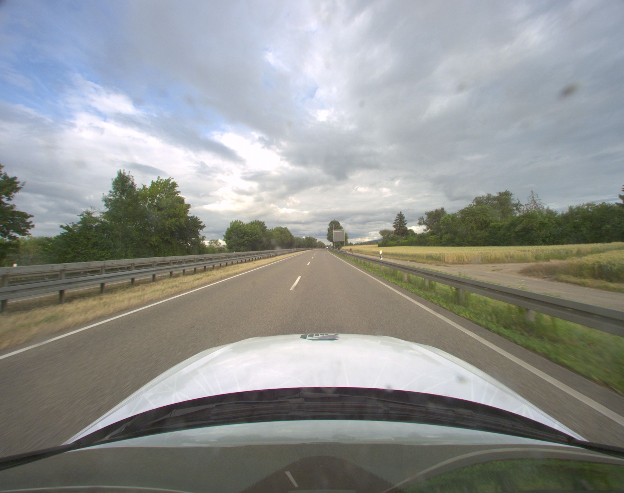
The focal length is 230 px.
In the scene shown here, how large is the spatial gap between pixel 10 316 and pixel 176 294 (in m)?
3.44

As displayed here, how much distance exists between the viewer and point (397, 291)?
296 inches

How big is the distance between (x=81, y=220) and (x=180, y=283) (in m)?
18.1

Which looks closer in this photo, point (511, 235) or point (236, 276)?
point (236, 276)

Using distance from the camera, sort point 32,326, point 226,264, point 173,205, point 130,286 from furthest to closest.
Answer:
point 173,205, point 226,264, point 130,286, point 32,326

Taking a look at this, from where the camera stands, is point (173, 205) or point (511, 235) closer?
point (173, 205)

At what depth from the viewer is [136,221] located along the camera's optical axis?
88.9ft

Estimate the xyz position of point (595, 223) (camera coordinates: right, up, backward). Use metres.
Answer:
(37.44, 2.93, -31.30)

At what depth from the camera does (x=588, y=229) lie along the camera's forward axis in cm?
3187

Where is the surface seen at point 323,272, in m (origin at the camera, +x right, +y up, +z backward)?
(0.40, -1.57, -13.60)

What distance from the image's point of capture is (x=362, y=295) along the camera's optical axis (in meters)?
7.12

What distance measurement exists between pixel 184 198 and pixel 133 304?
28678 millimetres

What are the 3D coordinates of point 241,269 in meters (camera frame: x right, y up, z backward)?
(-5.07, -1.60, -15.71)

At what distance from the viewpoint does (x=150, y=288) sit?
9203 millimetres

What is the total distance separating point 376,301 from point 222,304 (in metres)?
4.14

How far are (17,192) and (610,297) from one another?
30.7m

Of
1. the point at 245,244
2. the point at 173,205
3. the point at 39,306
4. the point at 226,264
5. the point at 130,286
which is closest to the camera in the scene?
the point at 39,306

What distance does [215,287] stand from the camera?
910cm

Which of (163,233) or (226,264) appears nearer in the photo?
(226,264)

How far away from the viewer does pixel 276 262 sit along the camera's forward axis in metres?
23.9

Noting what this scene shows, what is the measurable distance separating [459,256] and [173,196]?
34.4 metres

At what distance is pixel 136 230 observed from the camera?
27085 mm

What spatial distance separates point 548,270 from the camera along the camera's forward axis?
13.8 meters
